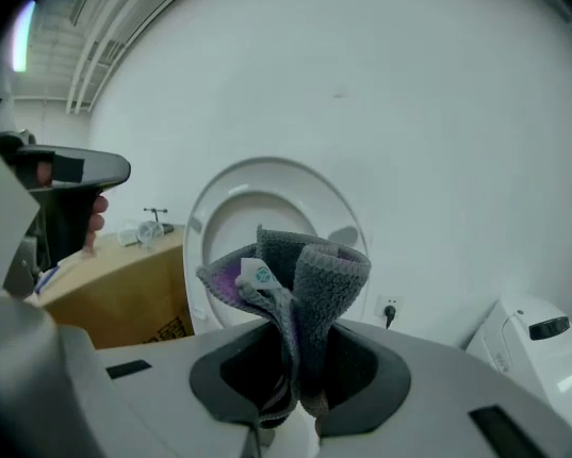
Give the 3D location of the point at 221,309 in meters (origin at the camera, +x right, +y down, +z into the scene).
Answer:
(-0.142, 0.169, 0.311)

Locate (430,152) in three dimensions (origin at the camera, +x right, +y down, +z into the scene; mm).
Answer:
(365, -206, 297)

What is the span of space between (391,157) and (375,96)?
178 mm

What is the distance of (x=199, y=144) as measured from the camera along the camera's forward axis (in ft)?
1.823

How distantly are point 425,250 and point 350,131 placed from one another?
38.4 cm

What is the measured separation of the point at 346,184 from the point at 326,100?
0.249m

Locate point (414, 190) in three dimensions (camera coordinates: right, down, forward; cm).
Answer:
(32.8, -10.6, 33.3)

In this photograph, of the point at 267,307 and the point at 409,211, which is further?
the point at 409,211

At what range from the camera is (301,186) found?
221 mm

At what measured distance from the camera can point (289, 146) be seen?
0.436m

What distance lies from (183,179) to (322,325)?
743 mm

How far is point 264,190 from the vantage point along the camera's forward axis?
0.241 m

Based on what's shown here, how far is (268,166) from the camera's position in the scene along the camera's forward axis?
0.239 m

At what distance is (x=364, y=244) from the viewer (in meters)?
0.195

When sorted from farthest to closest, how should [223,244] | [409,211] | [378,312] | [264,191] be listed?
[378,312]
[409,211]
[223,244]
[264,191]

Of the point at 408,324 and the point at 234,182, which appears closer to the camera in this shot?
the point at 234,182

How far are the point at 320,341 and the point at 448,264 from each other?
50.4 cm

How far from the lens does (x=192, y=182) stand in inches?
23.38

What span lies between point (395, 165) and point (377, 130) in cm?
10.4

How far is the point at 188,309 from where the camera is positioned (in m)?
0.420

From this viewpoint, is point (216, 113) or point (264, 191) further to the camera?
point (216, 113)

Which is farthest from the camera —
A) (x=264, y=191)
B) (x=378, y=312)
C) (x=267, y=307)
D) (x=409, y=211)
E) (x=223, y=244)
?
(x=378, y=312)

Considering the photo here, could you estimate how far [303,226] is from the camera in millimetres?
228
